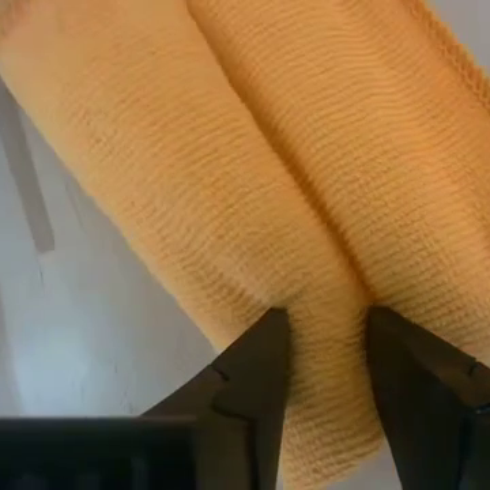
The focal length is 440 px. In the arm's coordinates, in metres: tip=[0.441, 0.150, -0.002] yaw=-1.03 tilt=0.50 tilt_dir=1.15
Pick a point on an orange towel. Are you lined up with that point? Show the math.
Orange towel: pixel (320, 176)
Going straight down, the gripper lands at: (328, 321)
Offset right in the picture ≈ -0.002 m
Offset up in the picture ≈ 0.036 m
Picture right, in the arm's axes = (cos(yaw), sin(yaw)) = (cos(-1.03), sin(-1.03)) = (0.515, -0.857)
Picture up, in the arm's axes = (-sin(yaw), cos(yaw)) = (0.857, 0.515)
Move = offset right · picture right + offset up · picture up = -0.002 · (0.515, -0.857) + 0.036 · (0.857, 0.515) = (0.030, 0.020) m
Target = tip + move = (0.441, 0.150) + (0.030, 0.020) = (0.471, 0.170) m
Length of the move = √(0.030² + 0.020²) = 0.036 m
Lined up (within 0.02 m)? 0.036 ≥ 0.02, so no
